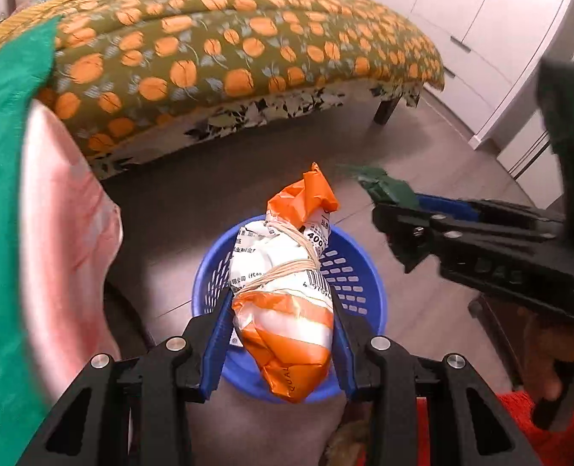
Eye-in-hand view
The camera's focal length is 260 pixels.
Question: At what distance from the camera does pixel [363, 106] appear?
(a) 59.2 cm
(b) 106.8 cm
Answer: b

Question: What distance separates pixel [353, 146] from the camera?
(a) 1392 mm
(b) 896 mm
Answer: b

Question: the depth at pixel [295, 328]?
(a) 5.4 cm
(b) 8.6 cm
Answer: b

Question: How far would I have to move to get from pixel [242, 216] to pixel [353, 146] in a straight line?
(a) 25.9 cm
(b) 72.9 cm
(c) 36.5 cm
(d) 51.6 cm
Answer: d

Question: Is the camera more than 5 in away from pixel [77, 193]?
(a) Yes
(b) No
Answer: a

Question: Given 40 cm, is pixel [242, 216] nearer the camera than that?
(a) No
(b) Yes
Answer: a

